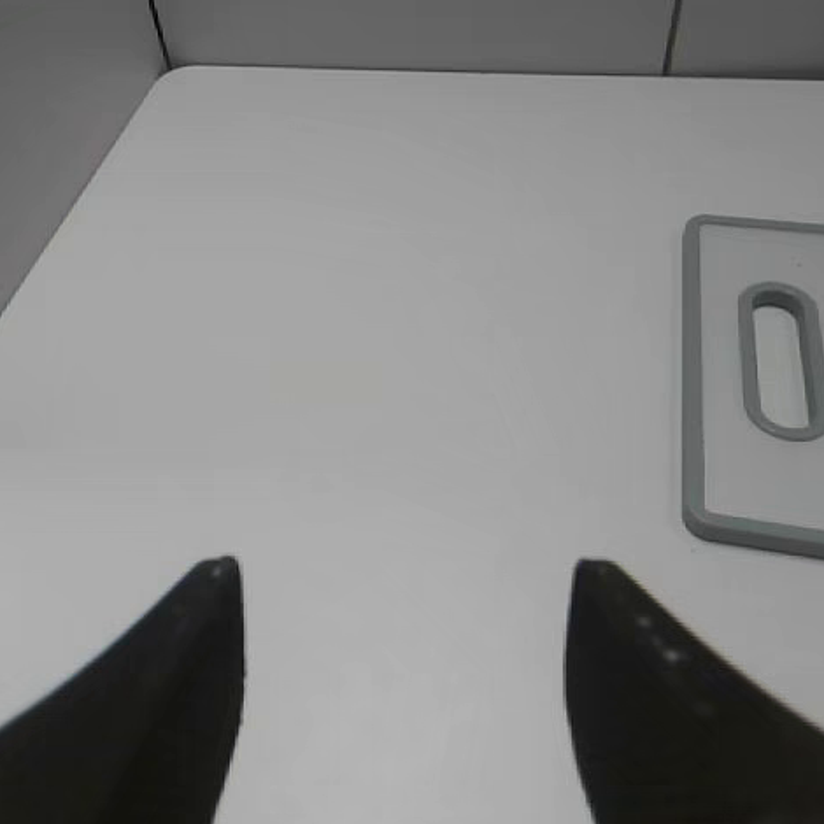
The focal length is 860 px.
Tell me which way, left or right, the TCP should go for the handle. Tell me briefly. To bring the tool in line with the handle, nudge it right.
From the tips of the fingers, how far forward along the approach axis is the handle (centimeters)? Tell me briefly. The remaining forward travel before the fingers are even with the handle is 37.5 cm.
